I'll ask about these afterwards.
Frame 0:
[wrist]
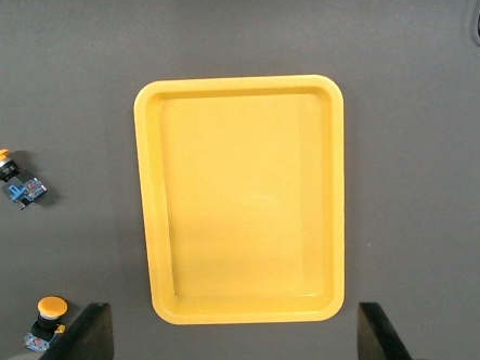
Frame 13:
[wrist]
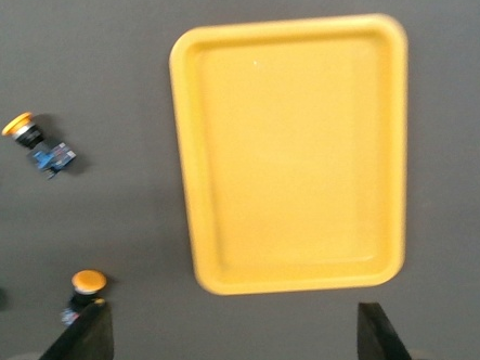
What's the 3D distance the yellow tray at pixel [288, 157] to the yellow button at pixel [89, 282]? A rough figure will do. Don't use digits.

Thirty-two centimetres

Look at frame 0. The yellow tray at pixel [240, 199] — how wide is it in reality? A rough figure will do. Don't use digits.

Twenty-seven centimetres

